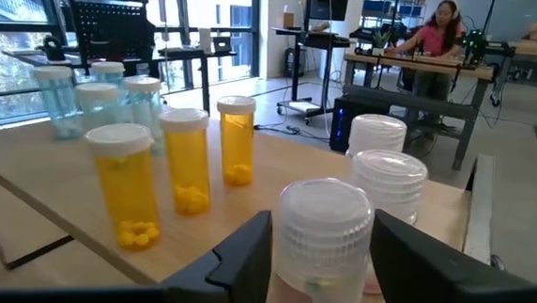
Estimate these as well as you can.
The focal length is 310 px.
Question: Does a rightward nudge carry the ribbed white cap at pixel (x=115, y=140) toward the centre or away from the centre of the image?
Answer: toward the centre

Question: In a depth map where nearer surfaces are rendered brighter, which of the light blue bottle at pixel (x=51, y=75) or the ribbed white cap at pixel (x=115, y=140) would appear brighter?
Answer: the ribbed white cap

